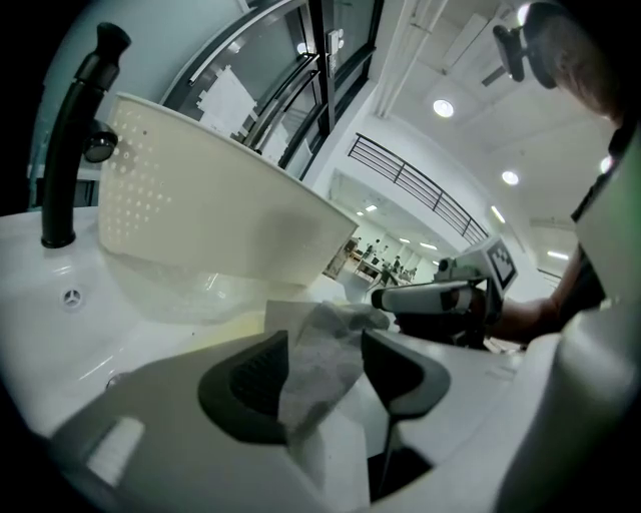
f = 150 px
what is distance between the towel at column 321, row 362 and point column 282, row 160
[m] 2.40 m.
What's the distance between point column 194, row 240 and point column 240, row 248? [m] 0.05 m.
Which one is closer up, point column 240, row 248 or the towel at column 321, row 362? The towel at column 321, row 362.
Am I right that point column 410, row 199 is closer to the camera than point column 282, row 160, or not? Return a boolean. False
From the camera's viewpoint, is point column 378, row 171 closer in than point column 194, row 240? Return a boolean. False
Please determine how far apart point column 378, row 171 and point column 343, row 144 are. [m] 1.34 m.
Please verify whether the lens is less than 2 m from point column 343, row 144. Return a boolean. False
